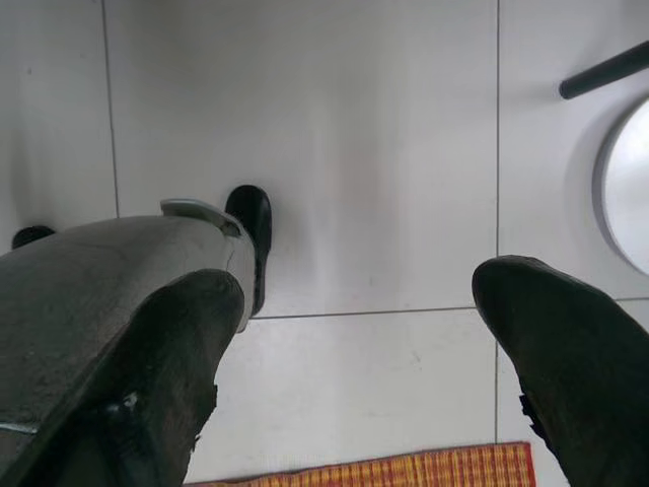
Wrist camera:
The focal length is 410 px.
Query: Guess how far pixel (x=342, y=107) is from the lens.
Result: 59.0 centimeters
Query: Which is the more faraway one, pixel (x=201, y=355) or pixel (x=62, y=213)?
Result: pixel (x=62, y=213)
Query: Pixel (x=581, y=367) vs pixel (x=426, y=156): is the first one nearer the camera? (yes/no)
Result: yes
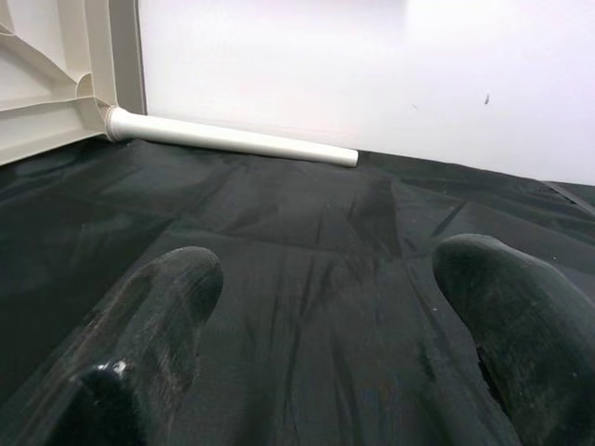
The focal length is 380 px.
Query: Guess how far pixel (x=557, y=415) is from the lens.
Result: 6.1 centimeters
Query: Which is the more faraway one, pixel (x=307, y=267) or pixel (x=363, y=360)?
Result: pixel (x=307, y=267)
Query: Pixel (x=478, y=336) vs pixel (x=481, y=141): is the first one nearer the camera? (yes/no)
Result: yes
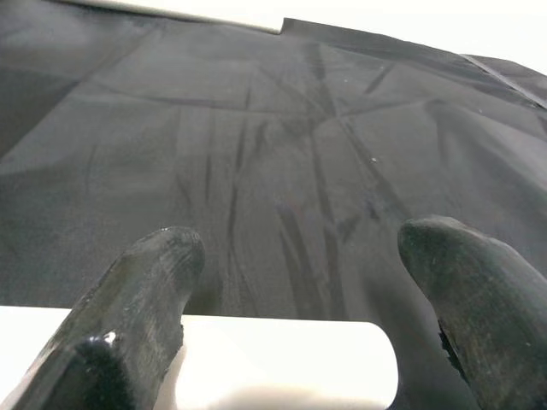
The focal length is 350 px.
Query: Guess how far pixel (x=120, y=155) is from the lens.
Result: 20.3 centimeters
Query: Which is the more faraway one, pixel (x=1, y=173) or pixel (x=258, y=293)?
Result: pixel (x=1, y=173)
Query: Pixel (x=167, y=267) vs pixel (x=445, y=174): is the first one nearer the camera? (yes/no)
Result: yes
